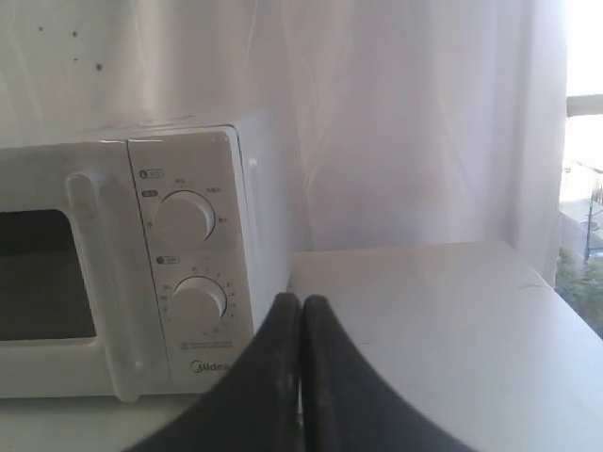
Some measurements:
How far do you reckon point (329, 231) is from point (410, 309) in meters? -> 0.265
Give me the depth of point (140, 301). In meters, please. -> 0.409
Which has the larger depth value, point (304, 146) or point (410, 309)? -> point (304, 146)
